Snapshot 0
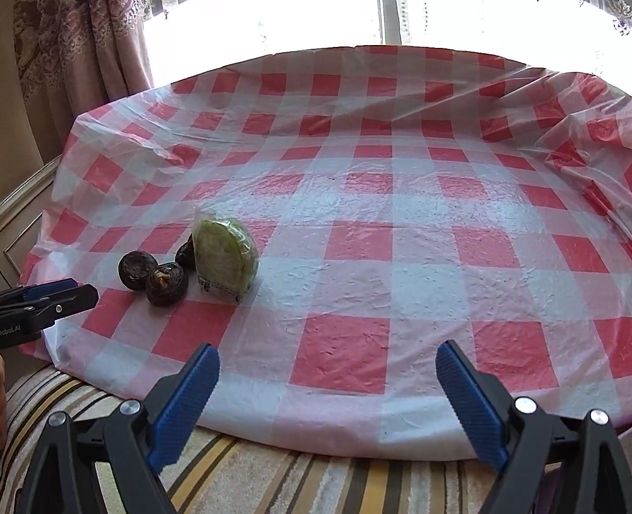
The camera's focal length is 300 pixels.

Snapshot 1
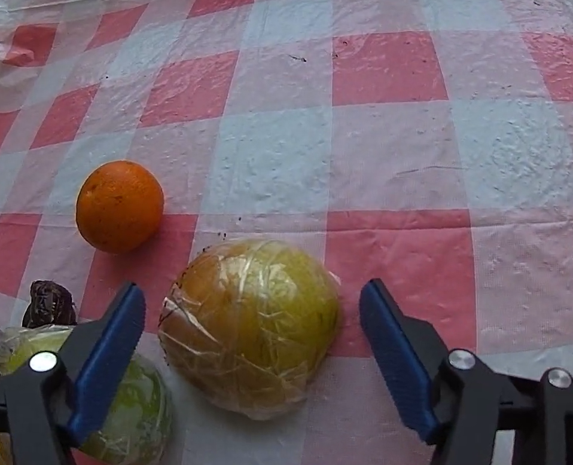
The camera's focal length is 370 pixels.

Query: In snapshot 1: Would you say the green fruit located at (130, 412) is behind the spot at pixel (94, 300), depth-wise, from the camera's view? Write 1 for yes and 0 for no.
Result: 0
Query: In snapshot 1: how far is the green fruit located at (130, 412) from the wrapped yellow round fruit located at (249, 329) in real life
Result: Somewhere around 1.7 inches.
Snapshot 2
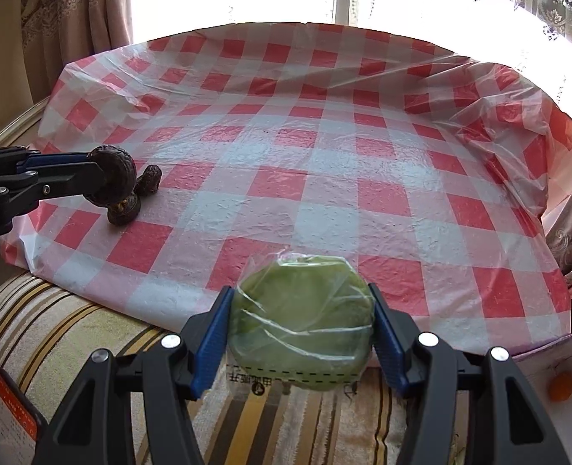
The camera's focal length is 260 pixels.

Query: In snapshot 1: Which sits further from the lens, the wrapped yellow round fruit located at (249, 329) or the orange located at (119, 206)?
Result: The orange.
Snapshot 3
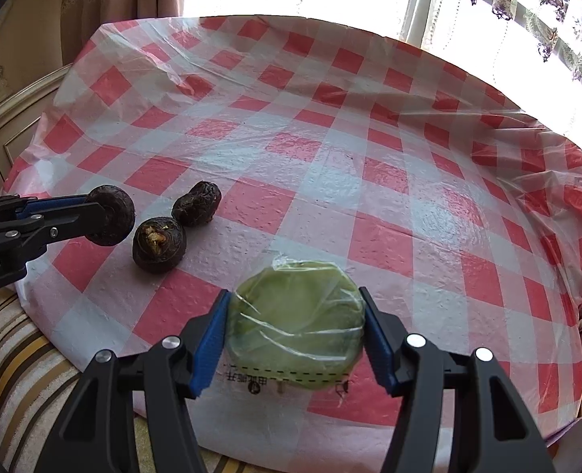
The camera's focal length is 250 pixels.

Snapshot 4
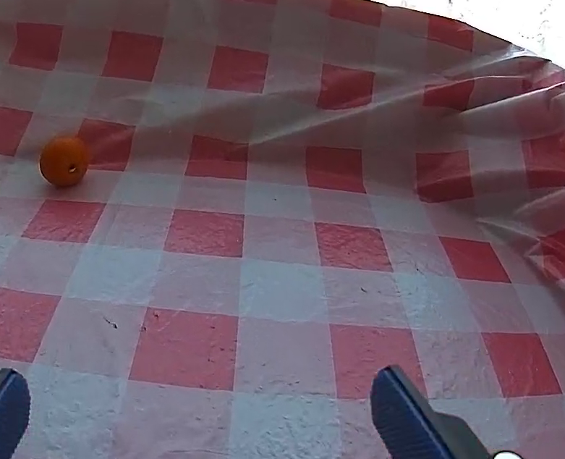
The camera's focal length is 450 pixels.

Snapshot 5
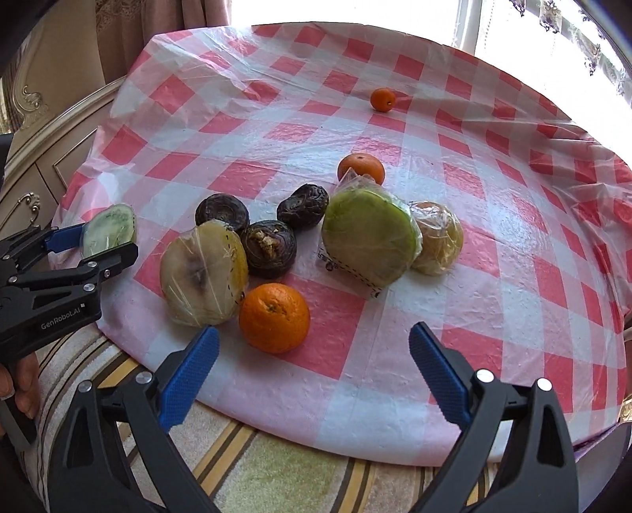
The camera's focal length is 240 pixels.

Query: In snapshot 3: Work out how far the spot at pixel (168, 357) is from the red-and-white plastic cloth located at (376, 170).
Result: 10.8 inches
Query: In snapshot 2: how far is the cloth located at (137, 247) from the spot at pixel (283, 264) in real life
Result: Approximately 6.9 inches.
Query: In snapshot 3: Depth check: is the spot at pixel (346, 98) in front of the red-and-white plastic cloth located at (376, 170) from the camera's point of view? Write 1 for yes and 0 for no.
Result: 0
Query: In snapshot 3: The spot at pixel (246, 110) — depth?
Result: Estimated at 13.4 inches.
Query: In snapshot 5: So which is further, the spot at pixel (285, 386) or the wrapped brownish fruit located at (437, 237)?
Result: the wrapped brownish fruit located at (437, 237)
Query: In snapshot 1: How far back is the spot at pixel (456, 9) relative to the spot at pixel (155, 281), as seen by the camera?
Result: That's about 0.9 inches.
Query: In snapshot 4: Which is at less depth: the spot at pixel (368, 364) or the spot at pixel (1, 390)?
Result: The spot at pixel (1, 390), it seems.
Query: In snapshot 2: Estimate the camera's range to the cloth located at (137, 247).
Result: That's 8.5 inches.
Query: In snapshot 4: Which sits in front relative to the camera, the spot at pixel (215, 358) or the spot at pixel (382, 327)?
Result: The spot at pixel (215, 358), by the look of it.
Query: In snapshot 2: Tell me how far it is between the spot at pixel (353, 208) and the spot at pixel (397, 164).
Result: About 4.7 inches apart.
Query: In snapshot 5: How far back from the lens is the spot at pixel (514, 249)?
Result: Approximately 7.3 inches.
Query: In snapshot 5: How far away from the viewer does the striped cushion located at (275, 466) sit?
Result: Approximately 3.5 inches.
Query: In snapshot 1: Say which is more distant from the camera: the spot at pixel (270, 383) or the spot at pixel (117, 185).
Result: I think the spot at pixel (117, 185).
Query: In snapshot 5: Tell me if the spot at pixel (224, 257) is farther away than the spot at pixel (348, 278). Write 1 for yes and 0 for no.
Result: 0
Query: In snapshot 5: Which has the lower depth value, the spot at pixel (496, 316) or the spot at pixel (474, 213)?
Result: I'd say the spot at pixel (496, 316).
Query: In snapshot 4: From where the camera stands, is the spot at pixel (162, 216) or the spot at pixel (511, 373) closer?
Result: The spot at pixel (511, 373).
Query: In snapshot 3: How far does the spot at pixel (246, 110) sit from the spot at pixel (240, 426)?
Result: Approximately 15.0 inches.
